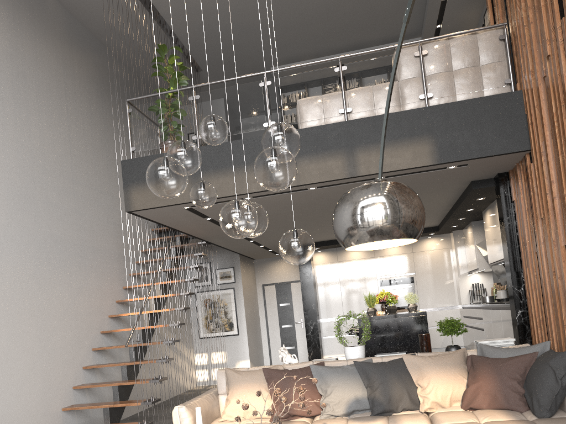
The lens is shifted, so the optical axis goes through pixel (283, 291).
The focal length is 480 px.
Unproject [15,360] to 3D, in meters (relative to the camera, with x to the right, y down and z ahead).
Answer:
(-2.88, 0.76, 5.21)

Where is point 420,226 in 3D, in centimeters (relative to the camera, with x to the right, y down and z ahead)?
(46, -21, 161)

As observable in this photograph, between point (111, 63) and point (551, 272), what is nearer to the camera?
point (551, 272)

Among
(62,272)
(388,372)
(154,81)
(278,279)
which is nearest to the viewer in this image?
(388,372)

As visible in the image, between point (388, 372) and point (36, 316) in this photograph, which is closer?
point (388, 372)

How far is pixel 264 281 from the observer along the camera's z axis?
11.2 metres

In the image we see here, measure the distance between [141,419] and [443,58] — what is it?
5973 mm

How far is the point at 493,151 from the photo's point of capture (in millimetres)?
4770

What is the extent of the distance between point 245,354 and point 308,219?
12.8 ft

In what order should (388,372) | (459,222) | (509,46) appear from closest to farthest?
1. (388,372)
2. (509,46)
3. (459,222)

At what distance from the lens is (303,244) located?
306 cm

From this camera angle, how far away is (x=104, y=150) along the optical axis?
24.6ft

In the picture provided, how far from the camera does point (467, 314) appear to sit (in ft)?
28.0

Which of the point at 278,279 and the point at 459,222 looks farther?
the point at 278,279

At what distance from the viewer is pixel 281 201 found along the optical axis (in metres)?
5.77

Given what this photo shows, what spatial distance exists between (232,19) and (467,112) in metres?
4.49

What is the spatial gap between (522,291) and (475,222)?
3.06m

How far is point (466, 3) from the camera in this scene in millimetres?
7379

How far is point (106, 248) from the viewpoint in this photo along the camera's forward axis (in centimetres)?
724

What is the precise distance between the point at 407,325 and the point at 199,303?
507cm

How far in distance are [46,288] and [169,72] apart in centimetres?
296

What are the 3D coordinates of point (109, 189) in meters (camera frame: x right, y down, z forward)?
(-2.70, -1.58, 7.52)

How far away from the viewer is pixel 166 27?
7.57 metres
